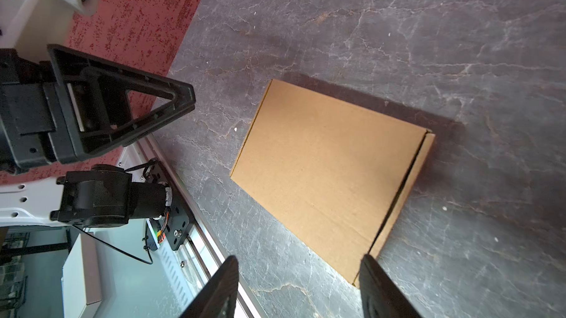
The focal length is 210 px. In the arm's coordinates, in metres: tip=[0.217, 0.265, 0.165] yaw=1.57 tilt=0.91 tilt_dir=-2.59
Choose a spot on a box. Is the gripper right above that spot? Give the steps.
Box: pixel (329, 161)
Spot straight below the gripper: (365, 239)
Gap right in the picture ≈ -0.030 m
Gap up in the picture ≈ 0.068 m
Picture right, in the arm's axes = (cos(yaw), sin(yaw)) = (cos(1.57), sin(1.57)) = (0.001, 1.000)
Picture up, in the arm's axes = (-sin(yaw), cos(yaw)) = (-1.000, 0.001)
Move = gap right * picture right + gap up * picture up = -0.030 * (0.001, 1.000) + 0.068 * (-1.000, 0.001) = (-0.068, -0.030) m
Goal = tip + move = (0.217, 0.265) + (-0.068, -0.030) = (0.149, 0.235) m
Length of the move = sqrt((-0.068)^2 + (-0.030)^2) = 0.074 m
Lined up (within 0.02 m)? 0.074 >= 0.02, so no
